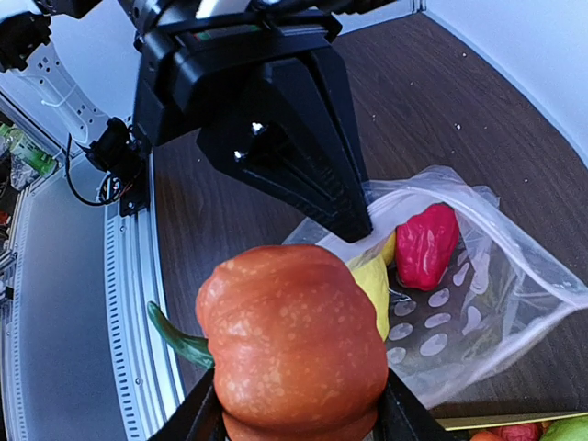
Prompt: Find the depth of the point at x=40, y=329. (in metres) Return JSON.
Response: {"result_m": 0.467}

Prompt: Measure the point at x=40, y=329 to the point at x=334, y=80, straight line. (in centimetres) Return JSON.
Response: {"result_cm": 71.4}

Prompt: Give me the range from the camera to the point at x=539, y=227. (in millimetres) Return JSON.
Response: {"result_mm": 340}

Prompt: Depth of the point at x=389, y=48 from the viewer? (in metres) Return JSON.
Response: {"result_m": 0.565}

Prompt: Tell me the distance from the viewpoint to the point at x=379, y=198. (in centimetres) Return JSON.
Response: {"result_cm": 12.3}

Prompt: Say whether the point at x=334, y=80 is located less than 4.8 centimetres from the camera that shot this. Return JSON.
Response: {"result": false}

